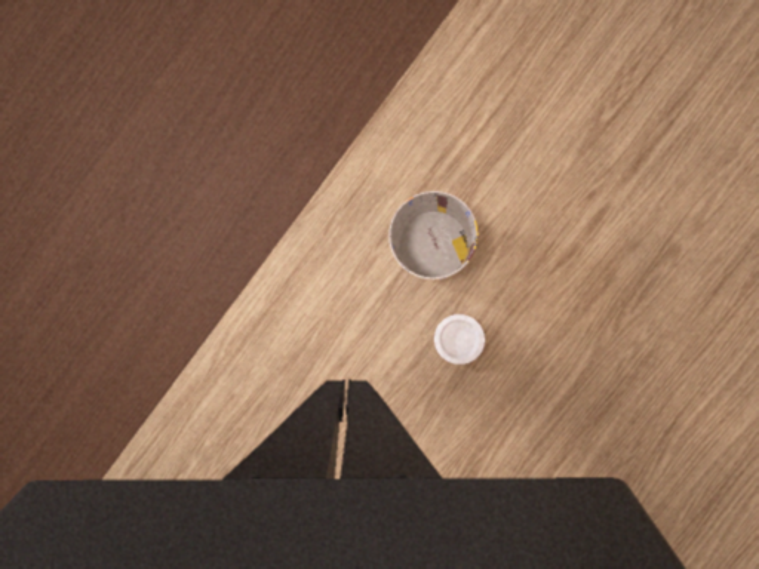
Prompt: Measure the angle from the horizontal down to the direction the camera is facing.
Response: 82°.

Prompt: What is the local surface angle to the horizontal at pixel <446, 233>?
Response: 0°.

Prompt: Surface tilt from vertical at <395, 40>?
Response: 90°.

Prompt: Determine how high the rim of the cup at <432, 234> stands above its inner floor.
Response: 2.7in.

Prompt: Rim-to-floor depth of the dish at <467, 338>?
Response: 0.4in.

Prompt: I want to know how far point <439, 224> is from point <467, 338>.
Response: 4.8in.

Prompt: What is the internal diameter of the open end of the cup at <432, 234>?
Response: 3.0in.

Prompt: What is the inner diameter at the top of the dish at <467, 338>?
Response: 1.6in.

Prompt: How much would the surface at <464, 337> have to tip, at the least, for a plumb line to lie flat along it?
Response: 89°.

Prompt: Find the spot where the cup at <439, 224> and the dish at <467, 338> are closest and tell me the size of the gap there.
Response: 1.5in.

